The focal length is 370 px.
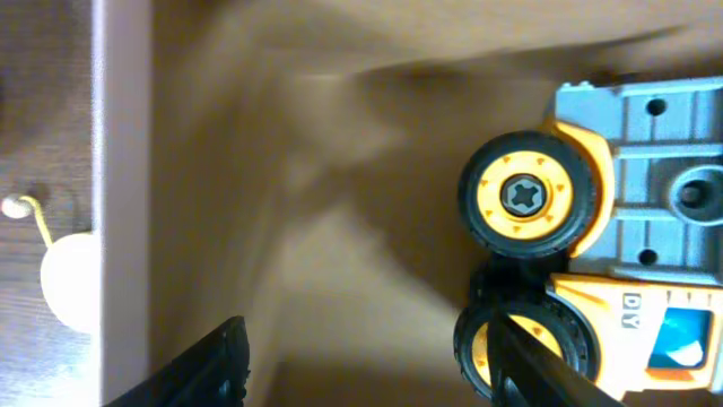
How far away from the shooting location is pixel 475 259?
15.8 centimetres

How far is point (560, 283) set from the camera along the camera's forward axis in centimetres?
11.0

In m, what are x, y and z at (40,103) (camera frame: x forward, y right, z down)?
(0.189, -0.165, -0.051)

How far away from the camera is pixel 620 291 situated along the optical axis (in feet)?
0.354

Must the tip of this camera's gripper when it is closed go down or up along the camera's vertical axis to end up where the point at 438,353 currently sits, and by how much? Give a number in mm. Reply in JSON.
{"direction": "down", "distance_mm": 33}

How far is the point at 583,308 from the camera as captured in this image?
0.360 ft

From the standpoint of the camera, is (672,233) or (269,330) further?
(269,330)

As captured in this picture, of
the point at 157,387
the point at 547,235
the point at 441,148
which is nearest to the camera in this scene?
the point at 157,387

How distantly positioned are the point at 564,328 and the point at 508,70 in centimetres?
9.9

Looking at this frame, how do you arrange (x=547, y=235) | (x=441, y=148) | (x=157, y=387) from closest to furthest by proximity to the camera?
(x=157, y=387)
(x=547, y=235)
(x=441, y=148)

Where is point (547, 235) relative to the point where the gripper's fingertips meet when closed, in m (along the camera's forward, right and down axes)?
(0.011, 0.055, -0.025)

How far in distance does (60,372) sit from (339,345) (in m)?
0.156

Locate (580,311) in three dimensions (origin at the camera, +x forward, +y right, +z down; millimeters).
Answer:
(110, 67, 33)

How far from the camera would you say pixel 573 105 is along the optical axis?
4.40 inches

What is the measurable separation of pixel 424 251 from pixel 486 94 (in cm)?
7.2

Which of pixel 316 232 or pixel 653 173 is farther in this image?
pixel 316 232

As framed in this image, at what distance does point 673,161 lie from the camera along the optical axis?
0.348ft

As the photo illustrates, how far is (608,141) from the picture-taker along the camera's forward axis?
0.360ft

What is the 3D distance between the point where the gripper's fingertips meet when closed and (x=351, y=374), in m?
0.088

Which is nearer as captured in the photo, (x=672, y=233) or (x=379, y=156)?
(x=672, y=233)

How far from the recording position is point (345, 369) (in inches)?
6.70

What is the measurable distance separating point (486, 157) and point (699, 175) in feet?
0.195

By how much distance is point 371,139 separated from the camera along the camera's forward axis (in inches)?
6.35

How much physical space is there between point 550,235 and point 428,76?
84 millimetres

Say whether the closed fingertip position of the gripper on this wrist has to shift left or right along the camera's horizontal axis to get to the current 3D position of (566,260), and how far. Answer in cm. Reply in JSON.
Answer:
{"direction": "right", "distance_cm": 6.6}

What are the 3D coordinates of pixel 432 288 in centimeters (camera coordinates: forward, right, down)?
(16.2, 3.3, 3.8)

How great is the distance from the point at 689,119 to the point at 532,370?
9.2cm
